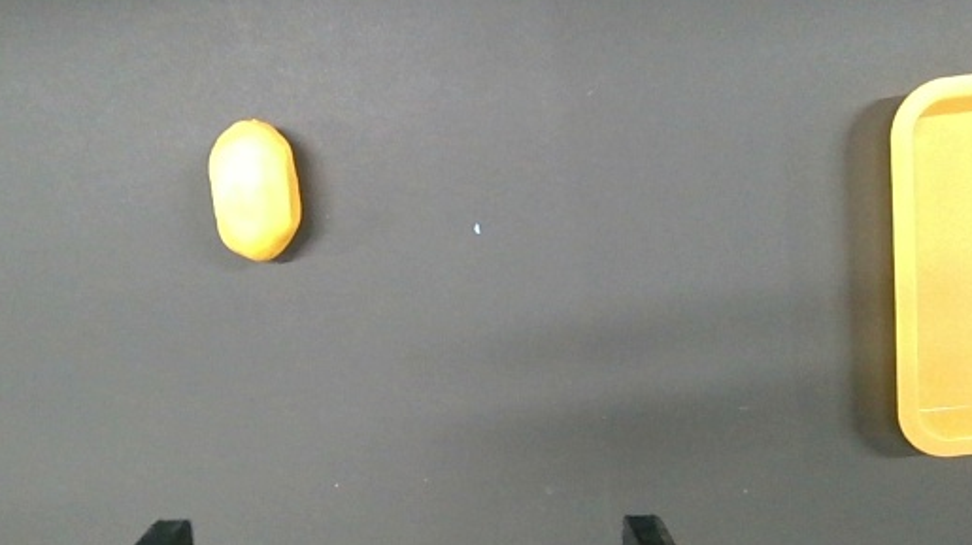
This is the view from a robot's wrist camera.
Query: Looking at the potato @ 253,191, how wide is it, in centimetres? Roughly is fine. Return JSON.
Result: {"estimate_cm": 6}
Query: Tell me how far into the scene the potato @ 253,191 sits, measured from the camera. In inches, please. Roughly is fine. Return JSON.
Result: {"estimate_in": 19}
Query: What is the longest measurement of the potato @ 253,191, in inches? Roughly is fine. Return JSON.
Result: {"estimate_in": 4}
